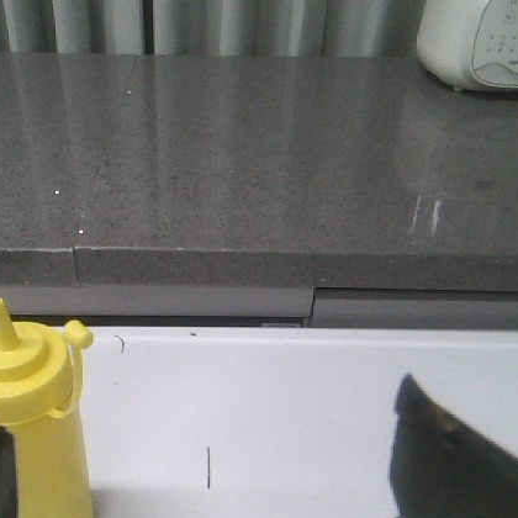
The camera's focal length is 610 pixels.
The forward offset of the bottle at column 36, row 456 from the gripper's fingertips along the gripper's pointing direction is 17.4 cm.
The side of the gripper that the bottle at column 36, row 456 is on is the left.
